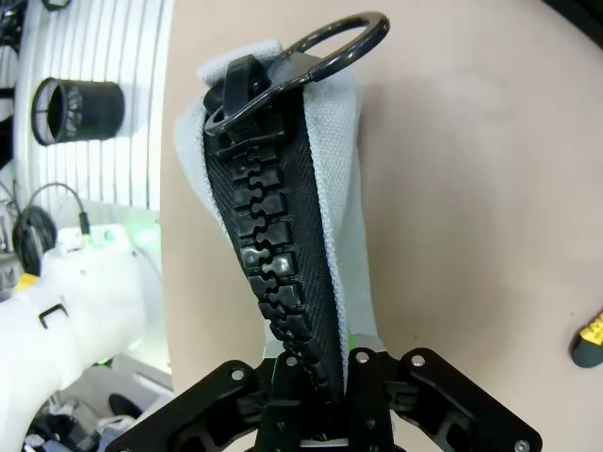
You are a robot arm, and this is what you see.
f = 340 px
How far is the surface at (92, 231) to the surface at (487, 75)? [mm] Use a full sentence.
From the surface at (92, 231) to the surface at (487, 75) it is 461 mm.
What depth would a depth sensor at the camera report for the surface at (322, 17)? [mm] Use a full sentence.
The camera sees the surface at (322, 17) at a depth of 162 mm.
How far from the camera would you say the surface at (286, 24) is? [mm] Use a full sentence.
The camera depth at the surface at (286, 24) is 168 mm.
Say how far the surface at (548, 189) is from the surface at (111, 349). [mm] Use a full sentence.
Measured in 3D, the distance from the surface at (548, 189) to the surface at (111, 349) is 440 mm.
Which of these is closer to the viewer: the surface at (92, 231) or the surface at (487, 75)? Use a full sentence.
From the camera's viewpoint, the closer of the surface at (92, 231) and the surface at (487, 75) is the surface at (487, 75).
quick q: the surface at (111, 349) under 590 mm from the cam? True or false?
true
